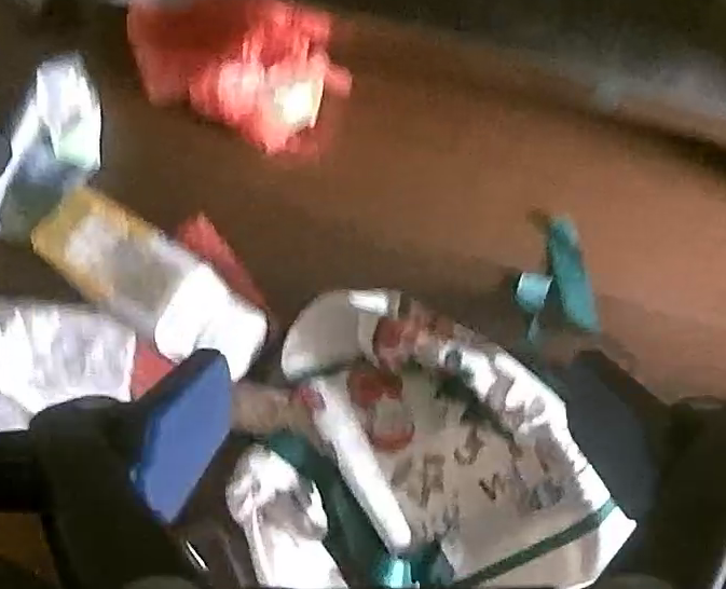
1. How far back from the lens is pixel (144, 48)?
It's 18.1 in away.
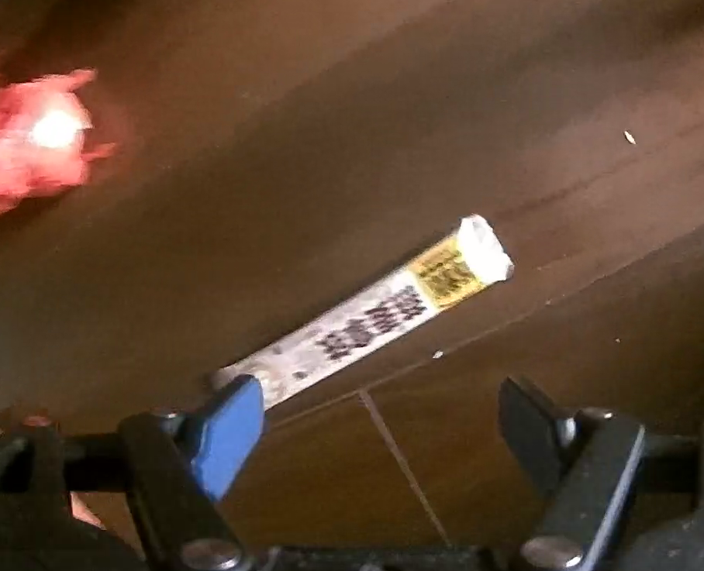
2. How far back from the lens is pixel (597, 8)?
It's 8.2 in away.
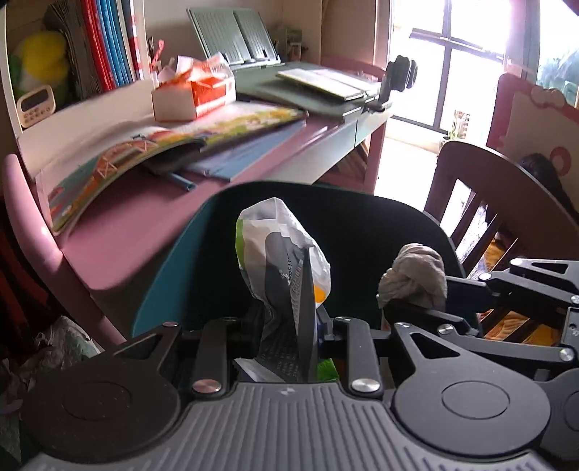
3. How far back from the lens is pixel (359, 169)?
It's 47.7 in away.
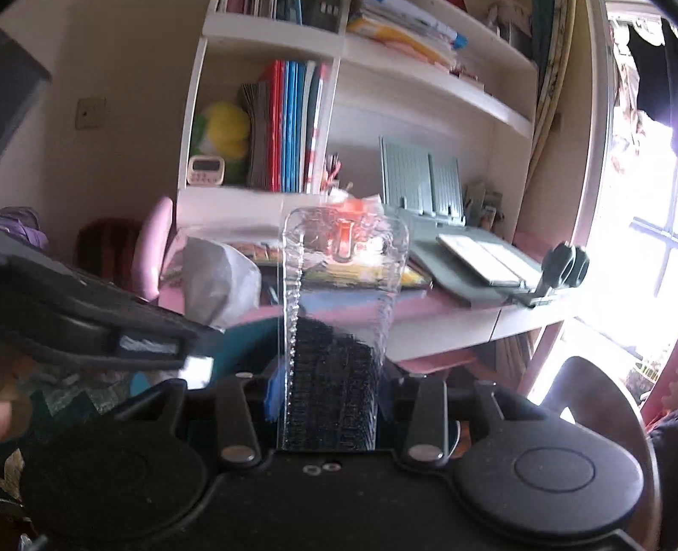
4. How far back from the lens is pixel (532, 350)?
It's 40.2 in away.
